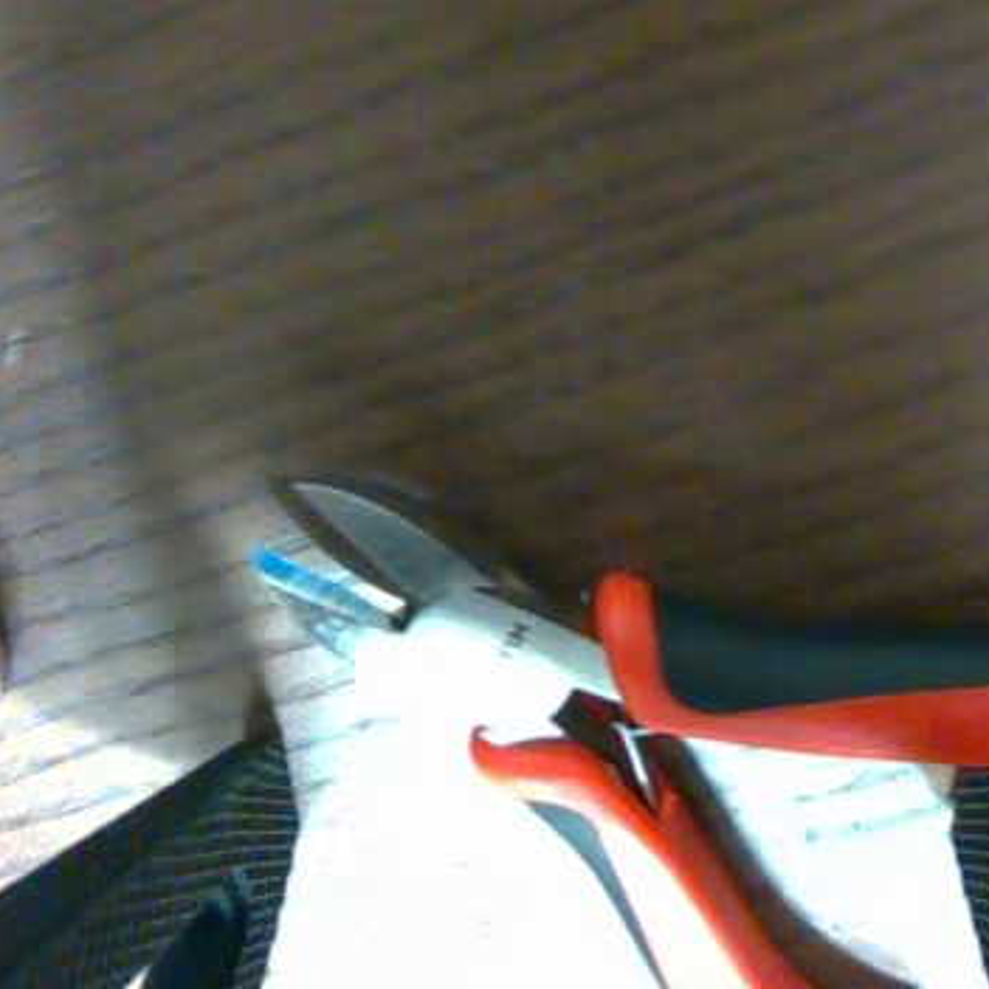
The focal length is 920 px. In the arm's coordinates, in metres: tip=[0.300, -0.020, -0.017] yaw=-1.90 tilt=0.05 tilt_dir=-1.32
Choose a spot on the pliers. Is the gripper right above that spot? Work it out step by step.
Pliers: at (948, 694)
Where the gripper would land: (615, 813)
Gap right in the picture: about 0.031 m
Gap up in the picture: about 0.017 m
Picture right, in the arm's axes = (cos(yaw), sin(yaw)) = (cos(-1.90), sin(-1.90)) = (-0.323, -0.946)
Picture up, in the arm's axes = (-sin(yaw), cos(yaw)) = (0.946, -0.323)
Move = gap right * picture right + gap up * picture up = 0.031 * (-0.323, -0.946) + 0.017 * (0.946, -0.323) = (0.006, -0.035) m
Goal = tip + move = (0.300, -0.020) + (0.006, -0.035) = (0.306, -0.055) m
Distance to move = sqrt(0.006^2 + (-0.035)^2) = 0.036 m
Lined up (within 0.02 m)? 0.036 >= 0.02, so no
